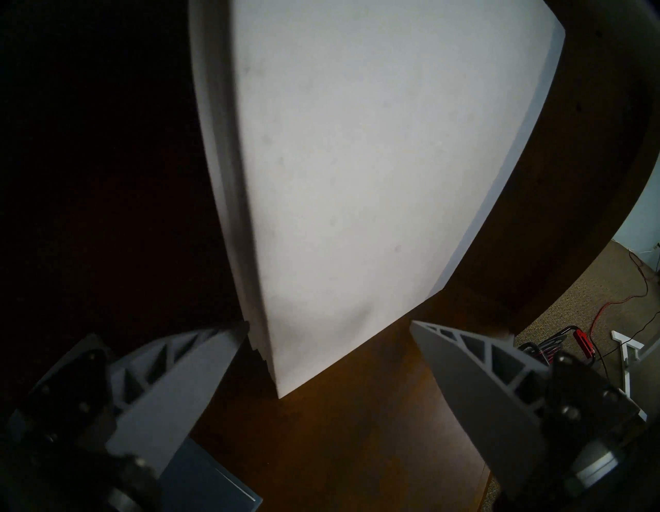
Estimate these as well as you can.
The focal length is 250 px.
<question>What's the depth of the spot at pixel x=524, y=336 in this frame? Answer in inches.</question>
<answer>44.4 inches</answer>
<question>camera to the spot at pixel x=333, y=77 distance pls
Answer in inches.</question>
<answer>2.0 inches</answer>
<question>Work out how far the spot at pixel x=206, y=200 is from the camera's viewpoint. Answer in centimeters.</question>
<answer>22.8 centimeters</answer>
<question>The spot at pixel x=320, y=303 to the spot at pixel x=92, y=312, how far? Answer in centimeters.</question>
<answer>16.9 centimeters</answer>
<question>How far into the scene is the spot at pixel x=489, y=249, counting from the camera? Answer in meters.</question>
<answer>0.226 meters</answer>
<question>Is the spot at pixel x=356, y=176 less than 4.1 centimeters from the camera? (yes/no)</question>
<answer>No</answer>
